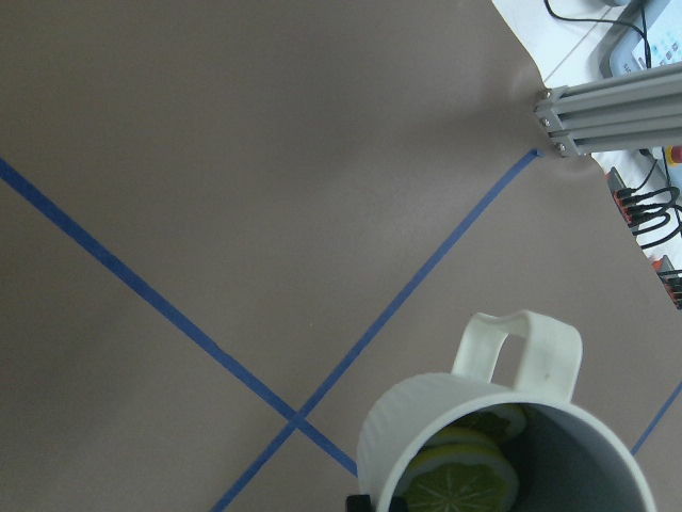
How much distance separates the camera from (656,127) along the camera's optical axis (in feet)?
1.32

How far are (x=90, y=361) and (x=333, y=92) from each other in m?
0.28

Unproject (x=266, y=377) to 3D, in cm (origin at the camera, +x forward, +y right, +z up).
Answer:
(41.5, -6.2, -9.9)

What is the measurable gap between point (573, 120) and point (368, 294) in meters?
0.25

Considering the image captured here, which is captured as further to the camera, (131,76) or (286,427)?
(286,427)

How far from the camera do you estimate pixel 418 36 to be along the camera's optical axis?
43.4 cm

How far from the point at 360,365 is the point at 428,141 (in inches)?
8.36

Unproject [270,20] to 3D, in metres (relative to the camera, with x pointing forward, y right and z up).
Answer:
(0.383, -0.055, 0.184)

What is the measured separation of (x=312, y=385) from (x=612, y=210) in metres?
0.39

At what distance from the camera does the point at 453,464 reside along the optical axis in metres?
0.20

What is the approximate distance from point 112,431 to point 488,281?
35.9 centimetres

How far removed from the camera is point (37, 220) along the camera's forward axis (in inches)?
13.24

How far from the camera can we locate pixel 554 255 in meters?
0.53

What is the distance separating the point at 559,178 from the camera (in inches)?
20.31

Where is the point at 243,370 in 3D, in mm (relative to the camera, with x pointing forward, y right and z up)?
(405, -80, -91)

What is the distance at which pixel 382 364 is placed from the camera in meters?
0.46

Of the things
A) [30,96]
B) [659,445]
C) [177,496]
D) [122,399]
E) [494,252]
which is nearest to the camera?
[30,96]

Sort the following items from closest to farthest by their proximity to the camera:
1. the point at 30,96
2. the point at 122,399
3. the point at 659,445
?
the point at 30,96 < the point at 122,399 < the point at 659,445

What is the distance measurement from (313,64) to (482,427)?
1.007ft

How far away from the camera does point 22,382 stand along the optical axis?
1.123 ft

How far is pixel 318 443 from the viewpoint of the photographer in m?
0.44

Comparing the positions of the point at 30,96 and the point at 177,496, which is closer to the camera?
the point at 30,96

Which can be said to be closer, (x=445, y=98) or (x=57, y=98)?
(x=57, y=98)
